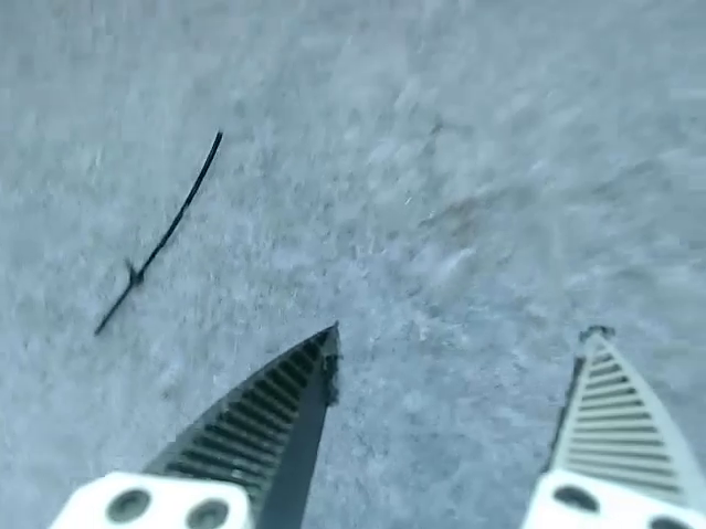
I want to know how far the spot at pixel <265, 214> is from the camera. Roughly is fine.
21 centimeters
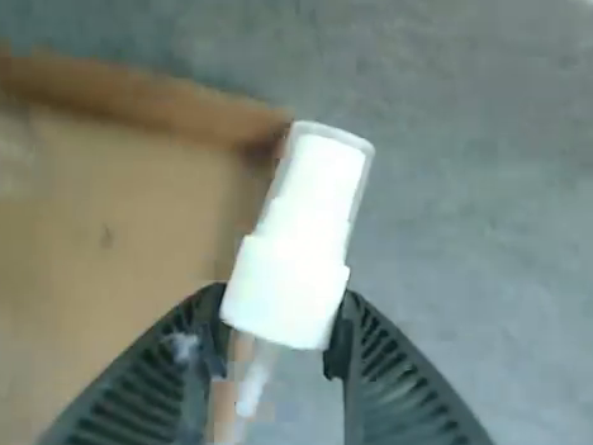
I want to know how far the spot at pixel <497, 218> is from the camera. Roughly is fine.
28 centimeters
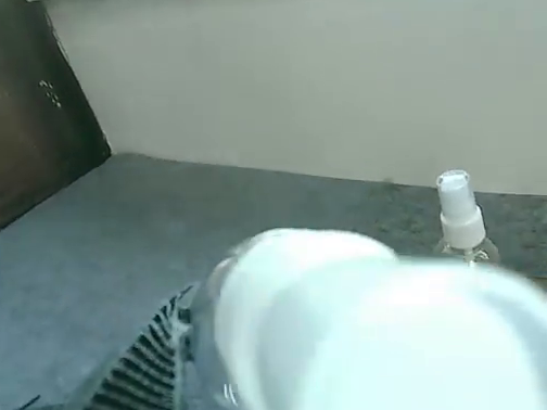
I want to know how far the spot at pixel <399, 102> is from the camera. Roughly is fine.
46 centimeters
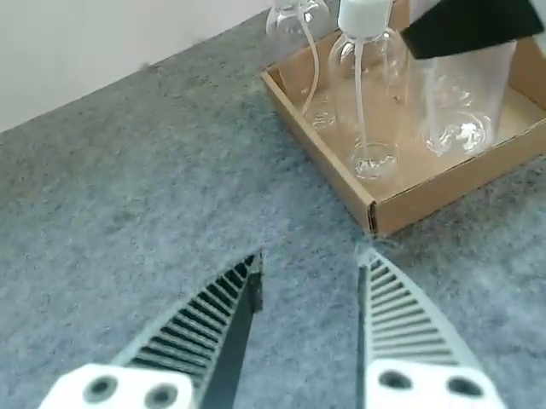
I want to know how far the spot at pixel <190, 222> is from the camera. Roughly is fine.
28 centimeters
